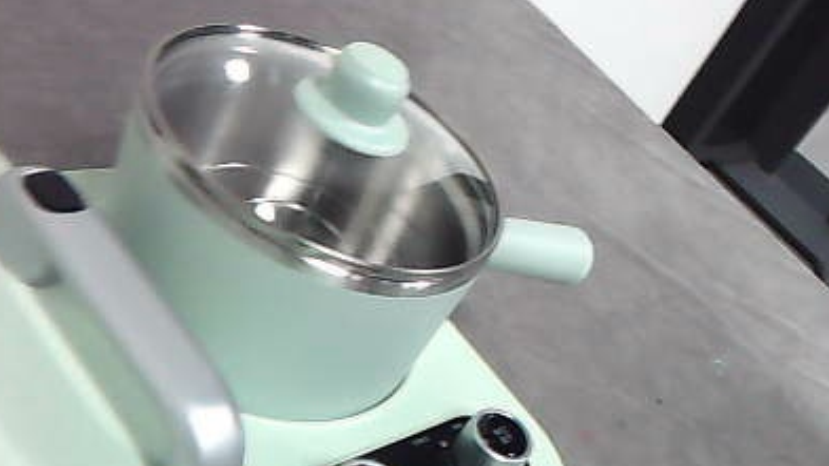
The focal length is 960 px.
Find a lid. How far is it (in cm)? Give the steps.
Pixel: (292, 136)
Opposite edges: (148, 62), (497, 237)
Apparent span = √((497 − 148)² + (237 − 62)²) = 390 px
True span ≈ 15.5 cm
Depth = focal length × true span / apparent span = 960 × 15.5 / 390 = 38.2 cm
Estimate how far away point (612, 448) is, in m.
0.608
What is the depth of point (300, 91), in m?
0.383
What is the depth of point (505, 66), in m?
0.942
